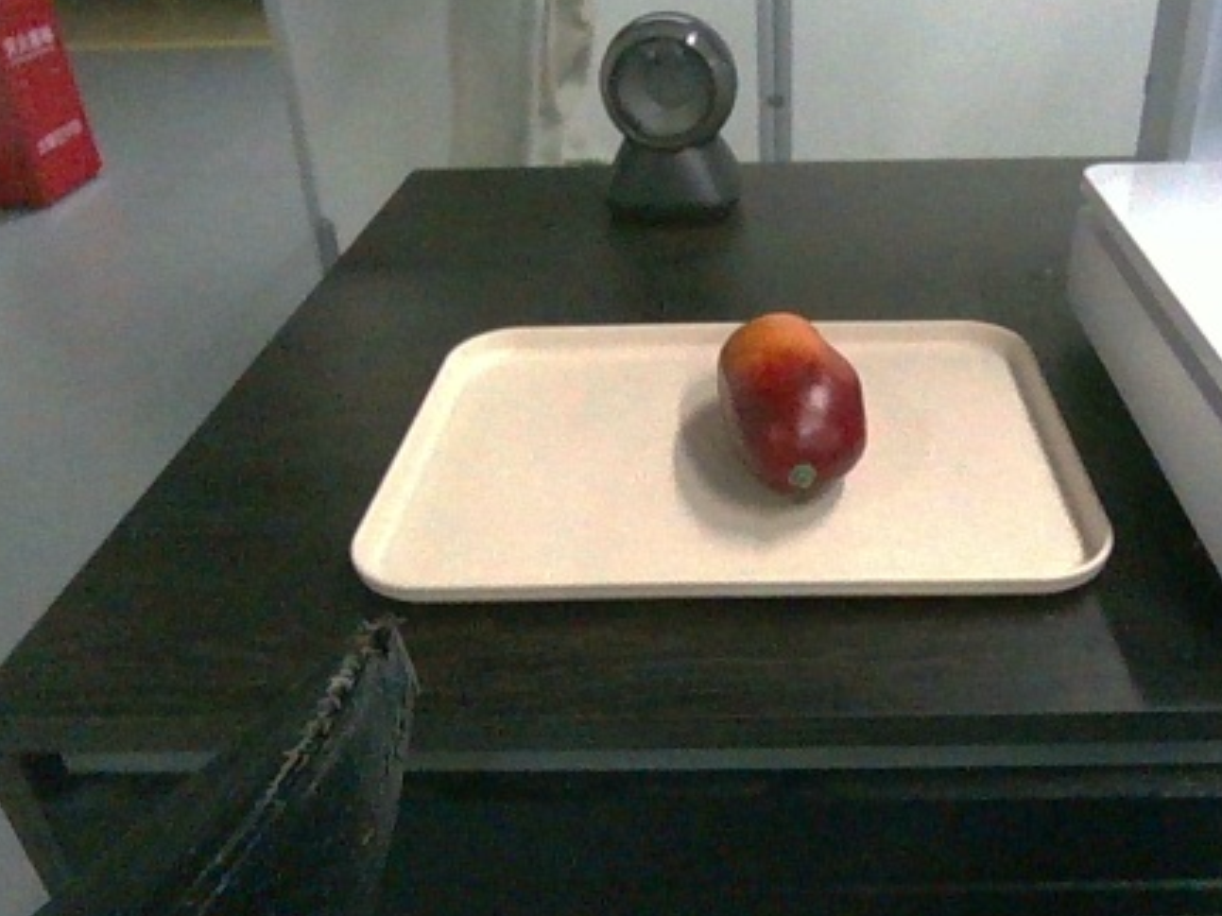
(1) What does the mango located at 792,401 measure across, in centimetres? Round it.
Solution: Approx. 6 centimetres.
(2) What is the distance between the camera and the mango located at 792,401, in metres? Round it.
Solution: Approx. 0.47 metres.
